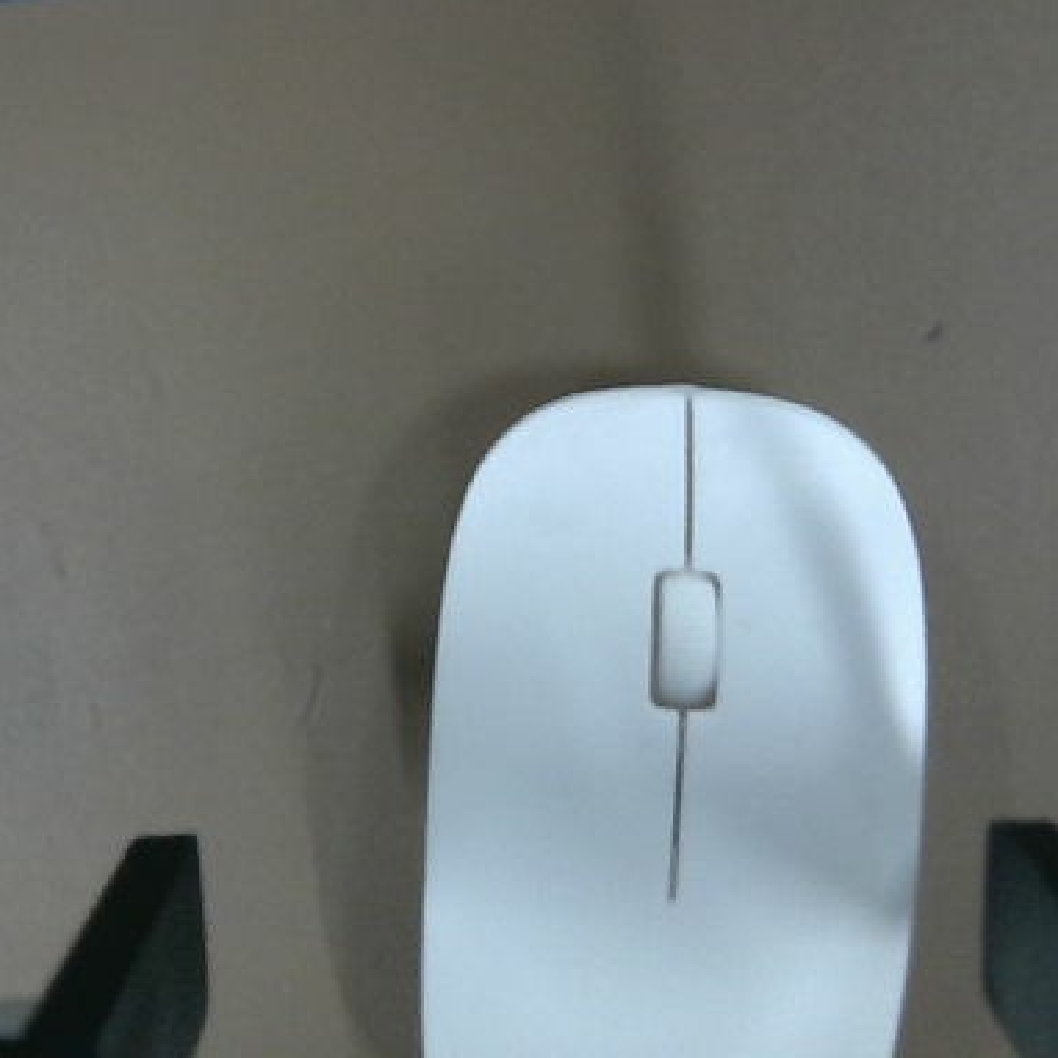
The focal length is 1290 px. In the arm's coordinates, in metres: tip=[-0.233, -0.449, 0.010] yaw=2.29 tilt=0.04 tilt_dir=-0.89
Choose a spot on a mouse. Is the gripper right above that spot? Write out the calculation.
Mouse: at (679, 757)
Spot straight below the gripper: (585, 856)
Offset right in the picture ≈ 0.012 m
Offset up in the picture ≈ 0.016 m
Picture right, in the arm's axes = (cos(yaw), sin(yaw)) = (cos(2.29), sin(2.29)) = (-0.659, 0.752)
Picture up, in the arm's axes = (-sin(yaw), cos(yaw)) = (-0.752, -0.659)
Move = offset right × picture right + offset up × picture up = 0.012 × (-0.659, 0.752) + 0.016 × (-0.752, -0.659) = (-0.020, -0.002) m
New position = tip + move = (-0.233, -0.449) + (-0.020, -0.002) = (-0.253, -0.451) m
Length of the move = √((-0.020)² + (-0.002)²) = 0.02010 m
Lined up (within 0.02 m)? 0.02010 ≥ 0.02, so no
